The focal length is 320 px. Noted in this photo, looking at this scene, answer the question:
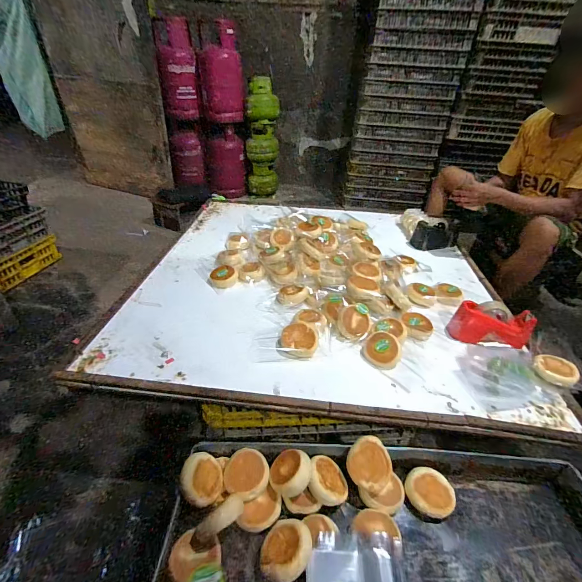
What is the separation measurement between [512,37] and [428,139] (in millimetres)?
685

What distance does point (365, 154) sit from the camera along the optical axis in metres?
2.478

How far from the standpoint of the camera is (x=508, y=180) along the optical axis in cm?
146.3

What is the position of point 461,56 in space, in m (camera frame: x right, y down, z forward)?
(1.097, -1.510, 2.071)

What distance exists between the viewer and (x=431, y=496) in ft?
2.158

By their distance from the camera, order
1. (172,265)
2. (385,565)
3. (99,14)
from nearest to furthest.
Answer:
(385,565) → (172,265) → (99,14)

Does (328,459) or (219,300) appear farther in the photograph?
(219,300)

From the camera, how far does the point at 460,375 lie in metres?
0.822

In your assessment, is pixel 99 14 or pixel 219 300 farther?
pixel 99 14

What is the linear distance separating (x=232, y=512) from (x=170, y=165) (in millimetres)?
2421

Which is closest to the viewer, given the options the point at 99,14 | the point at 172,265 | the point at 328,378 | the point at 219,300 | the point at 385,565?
the point at 385,565

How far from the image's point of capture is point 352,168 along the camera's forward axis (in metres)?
2.538

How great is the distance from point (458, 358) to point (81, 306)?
1.556 meters

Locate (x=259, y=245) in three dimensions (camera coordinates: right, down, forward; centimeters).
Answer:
(-12.4, -17.7, 126.0)

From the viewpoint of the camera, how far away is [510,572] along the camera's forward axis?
604 mm

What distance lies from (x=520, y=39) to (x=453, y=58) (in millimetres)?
372

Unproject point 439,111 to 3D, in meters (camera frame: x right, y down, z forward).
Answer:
(1.039, -1.259, 2.257)

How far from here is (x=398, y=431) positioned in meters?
0.928

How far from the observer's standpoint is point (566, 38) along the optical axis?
1771 mm

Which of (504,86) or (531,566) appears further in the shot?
(504,86)

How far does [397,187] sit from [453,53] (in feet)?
2.906

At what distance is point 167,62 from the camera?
2.193m

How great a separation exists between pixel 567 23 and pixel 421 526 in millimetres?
2514
